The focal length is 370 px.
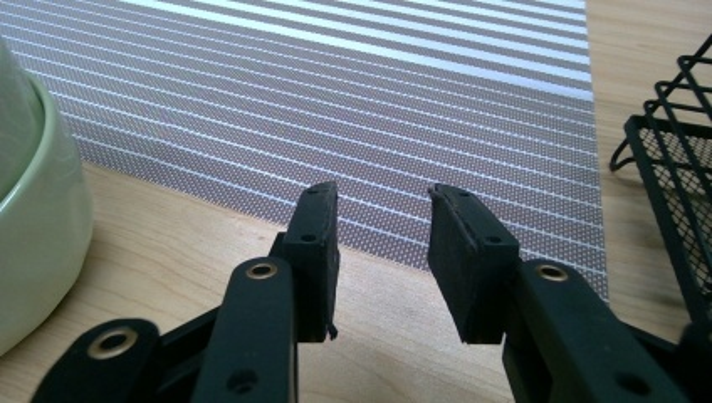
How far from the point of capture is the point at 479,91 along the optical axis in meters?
0.23

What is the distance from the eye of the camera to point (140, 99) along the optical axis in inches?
8.60

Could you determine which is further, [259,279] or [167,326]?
[167,326]

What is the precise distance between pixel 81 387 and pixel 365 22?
0.29 meters

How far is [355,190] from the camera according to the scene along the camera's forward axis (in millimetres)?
180

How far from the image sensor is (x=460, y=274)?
0.269ft

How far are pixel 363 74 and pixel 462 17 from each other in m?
0.12

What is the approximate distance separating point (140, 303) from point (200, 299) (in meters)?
0.02

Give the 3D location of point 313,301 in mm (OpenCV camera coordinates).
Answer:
(-9, 21, 77)

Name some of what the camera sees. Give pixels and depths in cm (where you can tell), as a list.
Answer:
- black wire basket [672, 160]
- green bowl [34, 227]: 10.5 cm
- striped mat [353, 101]: 22.2 cm

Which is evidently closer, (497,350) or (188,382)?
(188,382)

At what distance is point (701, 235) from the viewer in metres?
0.13

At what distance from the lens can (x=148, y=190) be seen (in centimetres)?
17.7

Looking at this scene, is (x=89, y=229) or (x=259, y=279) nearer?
(x=259, y=279)

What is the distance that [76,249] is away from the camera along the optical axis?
13.2cm

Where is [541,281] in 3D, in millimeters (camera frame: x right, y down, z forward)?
(35, 15, 68)

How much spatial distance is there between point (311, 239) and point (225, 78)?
0.636 ft

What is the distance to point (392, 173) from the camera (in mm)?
188
